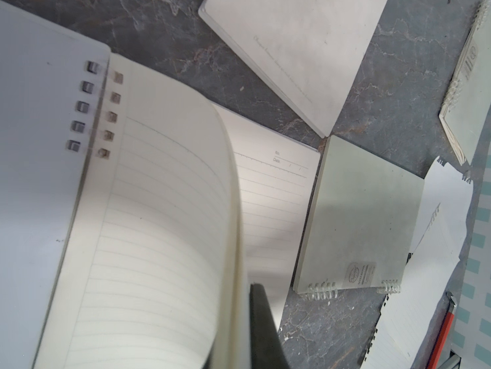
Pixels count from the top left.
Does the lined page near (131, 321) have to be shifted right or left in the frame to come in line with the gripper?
Right
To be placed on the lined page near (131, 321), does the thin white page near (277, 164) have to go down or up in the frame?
Down
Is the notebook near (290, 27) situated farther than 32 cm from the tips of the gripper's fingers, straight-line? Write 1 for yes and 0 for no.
0
